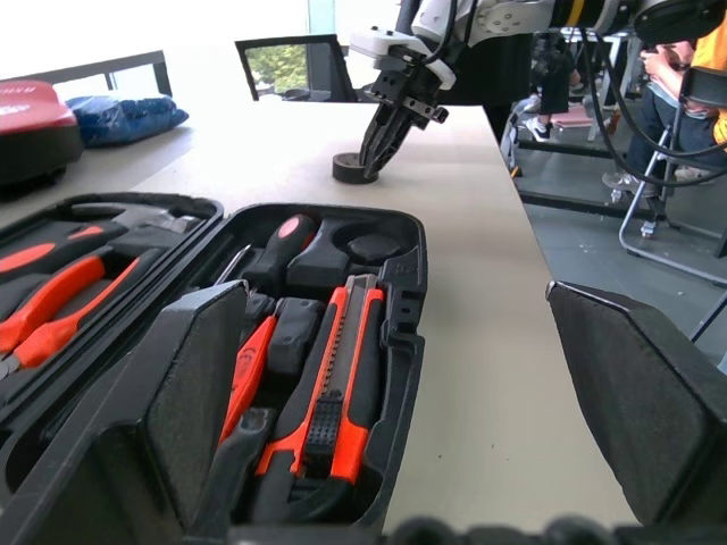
The vector from the surface at <579, 330> to the surface at <236, 148> has a length of 0.542m.
Looking at the surface at <579, 330> and the surface at <457, 409>, the one further back is the surface at <457, 409>.
From the lens, the surface at <684, 394> is about 0.061m away.
The surface at <657, 384> appears at a camera distance of 0.066m.
The photo places the surface at <236, 148> at a depth of 0.562m.
The Euclidean distance from the surface at <684, 394> to the surface at <508, 18> measures 0.369m.
Between the surface at <127, 307> and the surface at <508, 18>, the one that comes first in depth is the surface at <127, 307>.
